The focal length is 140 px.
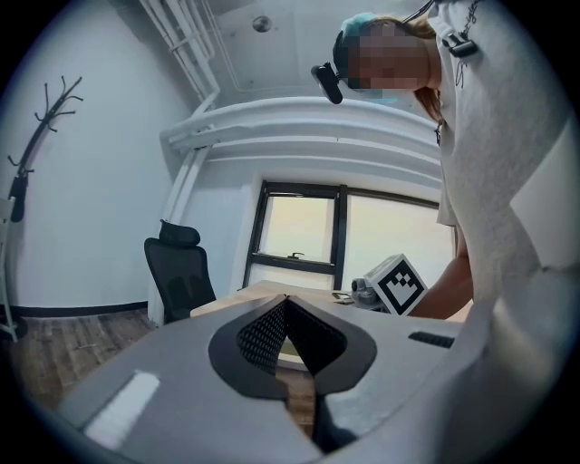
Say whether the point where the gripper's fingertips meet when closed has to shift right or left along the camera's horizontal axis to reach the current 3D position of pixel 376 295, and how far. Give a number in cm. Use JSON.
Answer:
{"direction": "right", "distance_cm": 10.5}

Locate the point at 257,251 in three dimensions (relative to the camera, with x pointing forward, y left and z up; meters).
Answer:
(1.428, 0.320, -0.258)

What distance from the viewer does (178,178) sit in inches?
46.95

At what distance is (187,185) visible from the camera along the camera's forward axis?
1162 millimetres

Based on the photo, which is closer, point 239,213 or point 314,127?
point 314,127

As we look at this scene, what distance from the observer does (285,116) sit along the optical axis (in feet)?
3.26

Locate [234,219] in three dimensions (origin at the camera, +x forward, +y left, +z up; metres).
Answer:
(1.219, 0.496, 0.070)

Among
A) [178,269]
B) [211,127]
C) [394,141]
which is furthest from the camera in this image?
[211,127]

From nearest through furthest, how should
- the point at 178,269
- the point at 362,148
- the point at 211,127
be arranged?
the point at 178,269
the point at 362,148
the point at 211,127

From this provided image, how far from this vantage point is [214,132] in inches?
43.34

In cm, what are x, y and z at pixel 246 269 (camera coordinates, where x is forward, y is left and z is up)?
(134.4, 43.0, -43.7)

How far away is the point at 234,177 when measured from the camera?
4.417ft

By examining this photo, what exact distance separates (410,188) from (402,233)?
1.667 ft

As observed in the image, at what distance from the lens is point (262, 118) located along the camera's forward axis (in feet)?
3.39

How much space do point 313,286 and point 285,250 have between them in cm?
47.0

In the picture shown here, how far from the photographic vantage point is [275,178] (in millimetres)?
1510

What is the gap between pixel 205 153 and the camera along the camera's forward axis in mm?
1288

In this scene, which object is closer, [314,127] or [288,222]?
[314,127]

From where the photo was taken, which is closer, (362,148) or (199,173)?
(362,148)

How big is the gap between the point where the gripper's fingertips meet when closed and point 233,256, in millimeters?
1148

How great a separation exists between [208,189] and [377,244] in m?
1.92

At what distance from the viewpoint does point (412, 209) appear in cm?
131.9

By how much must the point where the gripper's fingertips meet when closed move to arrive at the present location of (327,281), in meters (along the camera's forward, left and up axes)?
(1.161, -0.386, -0.482)

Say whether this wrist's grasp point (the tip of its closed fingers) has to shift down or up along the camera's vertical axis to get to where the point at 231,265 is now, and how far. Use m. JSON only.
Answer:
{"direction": "down", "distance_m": 0.283}

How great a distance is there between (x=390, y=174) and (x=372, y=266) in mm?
955

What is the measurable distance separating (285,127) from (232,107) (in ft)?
1.56

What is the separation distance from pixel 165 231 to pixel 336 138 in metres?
1.47
